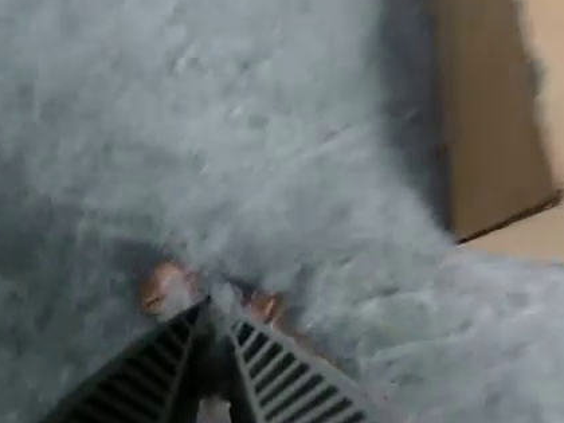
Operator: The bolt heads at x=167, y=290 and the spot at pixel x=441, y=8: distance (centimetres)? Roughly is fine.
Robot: 17 cm
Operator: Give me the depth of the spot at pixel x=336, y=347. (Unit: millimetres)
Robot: 189 mm
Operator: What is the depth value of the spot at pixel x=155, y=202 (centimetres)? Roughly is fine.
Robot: 19 cm
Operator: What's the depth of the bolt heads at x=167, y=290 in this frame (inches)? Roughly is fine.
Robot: 7 in
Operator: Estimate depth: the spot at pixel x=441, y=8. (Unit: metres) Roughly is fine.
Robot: 0.26 m
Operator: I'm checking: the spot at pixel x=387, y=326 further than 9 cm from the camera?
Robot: yes
